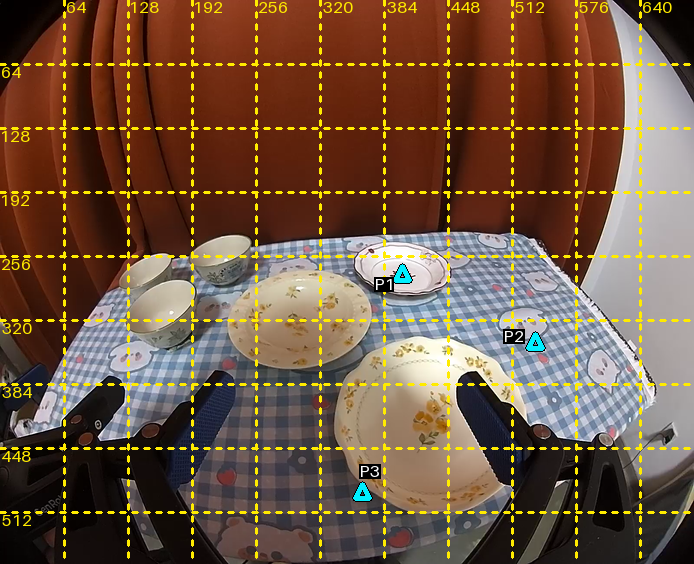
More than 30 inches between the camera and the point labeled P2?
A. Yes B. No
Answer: B
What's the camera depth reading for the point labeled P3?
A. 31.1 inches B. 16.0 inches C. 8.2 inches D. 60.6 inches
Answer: C
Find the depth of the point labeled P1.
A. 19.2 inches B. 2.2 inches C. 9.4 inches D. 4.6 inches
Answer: A
